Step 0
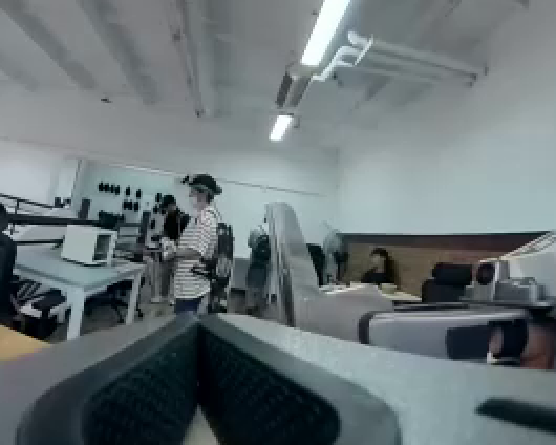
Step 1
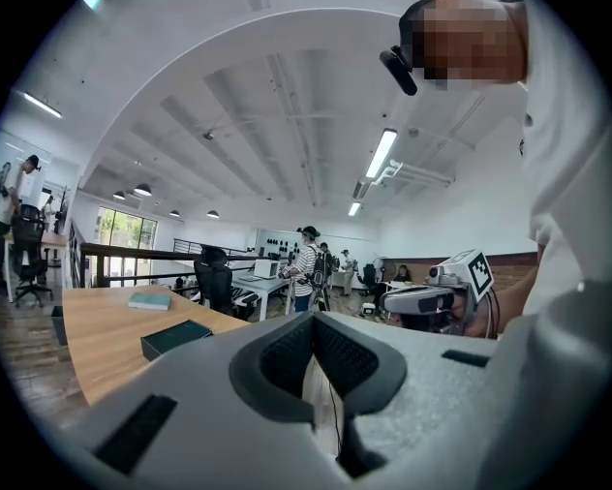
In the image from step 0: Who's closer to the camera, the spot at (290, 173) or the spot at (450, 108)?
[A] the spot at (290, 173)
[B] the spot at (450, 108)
[B] the spot at (450, 108)
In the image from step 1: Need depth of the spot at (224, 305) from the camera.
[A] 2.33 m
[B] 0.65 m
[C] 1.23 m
[C] 1.23 m
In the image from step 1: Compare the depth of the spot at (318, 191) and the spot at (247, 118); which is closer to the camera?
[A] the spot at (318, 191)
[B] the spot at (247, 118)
[B] the spot at (247, 118)
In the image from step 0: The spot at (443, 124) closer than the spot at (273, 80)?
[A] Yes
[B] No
[A] Yes
